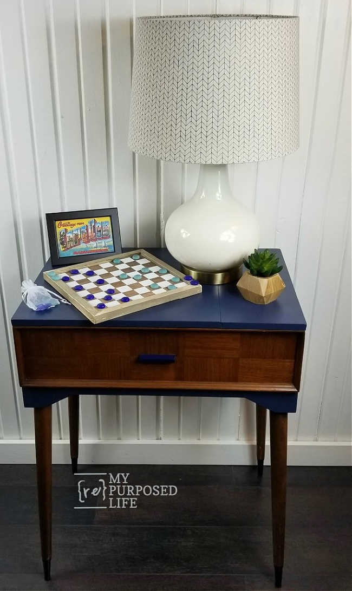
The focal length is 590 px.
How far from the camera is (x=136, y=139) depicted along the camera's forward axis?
128cm

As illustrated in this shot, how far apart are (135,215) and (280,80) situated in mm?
599

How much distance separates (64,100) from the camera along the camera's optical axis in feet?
4.99

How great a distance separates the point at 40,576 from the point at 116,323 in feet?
2.55

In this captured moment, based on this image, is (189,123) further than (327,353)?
No

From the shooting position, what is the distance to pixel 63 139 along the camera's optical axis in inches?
61.4

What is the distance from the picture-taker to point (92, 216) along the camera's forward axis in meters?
1.51

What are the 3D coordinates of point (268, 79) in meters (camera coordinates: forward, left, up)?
(1.17, -0.18, 0.43)

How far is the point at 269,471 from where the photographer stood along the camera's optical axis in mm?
1944

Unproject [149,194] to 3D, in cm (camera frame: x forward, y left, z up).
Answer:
(162, 7, 28)

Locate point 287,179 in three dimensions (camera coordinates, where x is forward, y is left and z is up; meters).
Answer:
(1.60, -0.30, 0.31)

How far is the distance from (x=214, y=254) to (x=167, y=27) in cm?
49

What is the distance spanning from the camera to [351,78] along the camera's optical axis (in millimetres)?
1496

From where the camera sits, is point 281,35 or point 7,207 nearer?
point 281,35

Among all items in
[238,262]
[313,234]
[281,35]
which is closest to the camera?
[281,35]

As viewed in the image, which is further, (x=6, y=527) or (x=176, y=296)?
(x=6, y=527)

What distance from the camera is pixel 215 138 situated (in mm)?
1188

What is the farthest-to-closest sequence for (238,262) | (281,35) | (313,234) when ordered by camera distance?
(313,234), (238,262), (281,35)

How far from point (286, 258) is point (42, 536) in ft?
3.27

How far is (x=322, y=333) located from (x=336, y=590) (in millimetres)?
699

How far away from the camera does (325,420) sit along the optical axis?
75.0 inches

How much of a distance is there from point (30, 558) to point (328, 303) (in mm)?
1107

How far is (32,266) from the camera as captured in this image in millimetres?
1710
